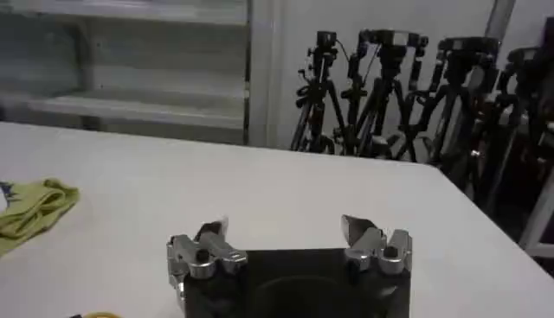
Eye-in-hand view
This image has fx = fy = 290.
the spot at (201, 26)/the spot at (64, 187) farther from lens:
The spot at (201, 26)
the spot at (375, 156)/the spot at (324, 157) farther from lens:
The spot at (375, 156)
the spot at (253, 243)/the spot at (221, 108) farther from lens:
The spot at (221, 108)
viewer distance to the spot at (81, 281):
26 centimetres
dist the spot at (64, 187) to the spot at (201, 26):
116 centimetres
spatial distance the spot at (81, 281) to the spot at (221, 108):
100 centimetres
